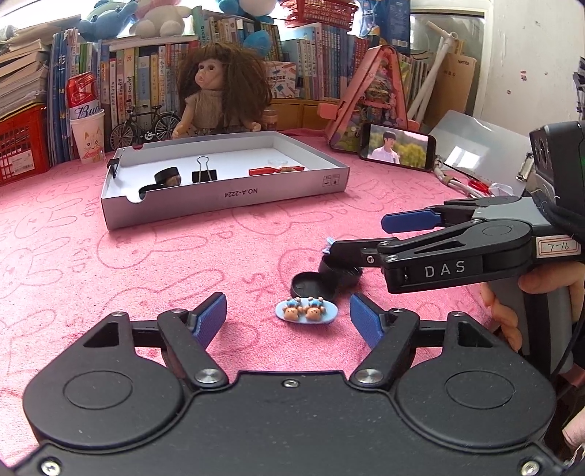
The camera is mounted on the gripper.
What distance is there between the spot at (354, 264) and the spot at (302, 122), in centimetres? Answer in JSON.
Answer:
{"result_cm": 58.2}
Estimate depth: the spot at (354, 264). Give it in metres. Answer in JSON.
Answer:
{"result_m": 0.181}
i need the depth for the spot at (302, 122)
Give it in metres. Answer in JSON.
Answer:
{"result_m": 0.677}
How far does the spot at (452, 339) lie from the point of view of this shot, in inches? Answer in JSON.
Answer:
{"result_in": 2.8}
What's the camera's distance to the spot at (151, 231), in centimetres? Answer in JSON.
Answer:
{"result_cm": 24.1}
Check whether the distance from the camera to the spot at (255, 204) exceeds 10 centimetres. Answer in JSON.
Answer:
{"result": true}
